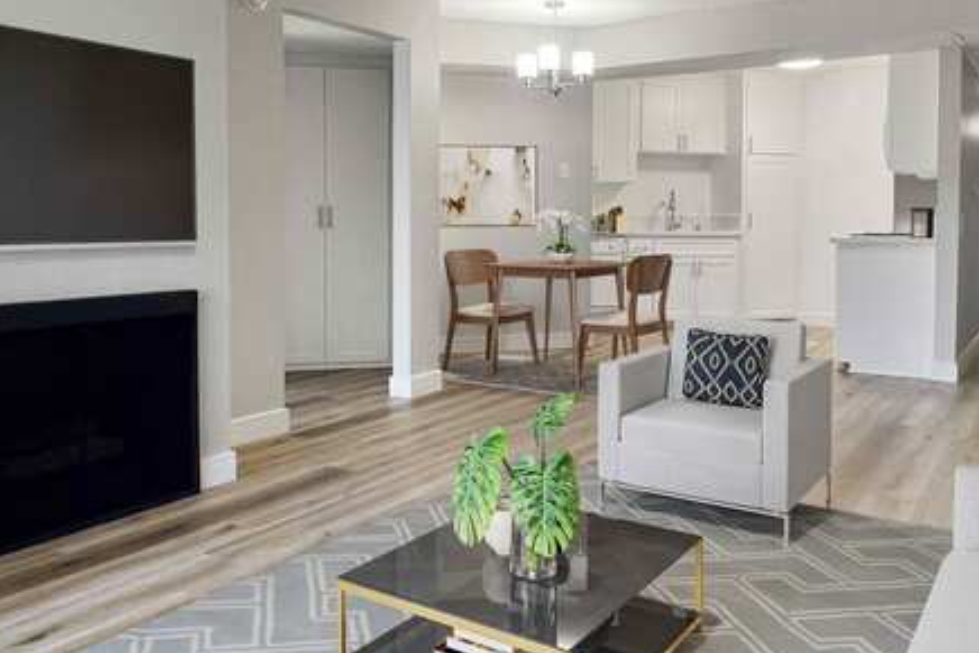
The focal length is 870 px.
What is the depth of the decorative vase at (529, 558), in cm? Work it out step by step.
Edges: (512, 521), (553, 582)
Real size ≈ 17.0 cm
Size in the image = sqrt((553 - 512)^2 + (582 - 521)^2) = 73 px
Distance from the camera = focal length * real size / size in the image = 870 * 17.0 / 73 = 202.6 cm
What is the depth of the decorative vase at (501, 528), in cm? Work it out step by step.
Edges: (505, 506), (502, 556)
Real size ≈ 11.6 cm
Size in the image = sqrt((505 - 502)^2 + (556 - 506)^2) = 50 px
Distance from the camera = focal length * real size / size in the image = 870 * 11.6 / 50 = 201.8 cm
